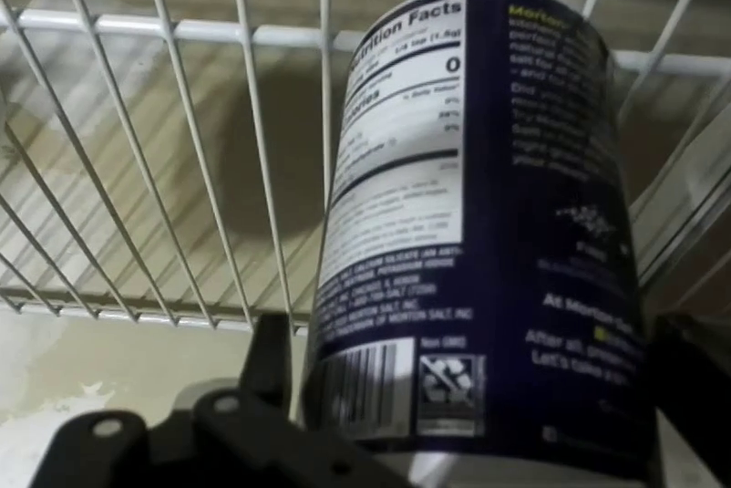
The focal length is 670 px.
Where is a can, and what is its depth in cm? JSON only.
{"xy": [474, 355], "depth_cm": 12.6}
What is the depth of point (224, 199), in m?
0.30
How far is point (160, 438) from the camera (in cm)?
11.3
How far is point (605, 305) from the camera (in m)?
0.14
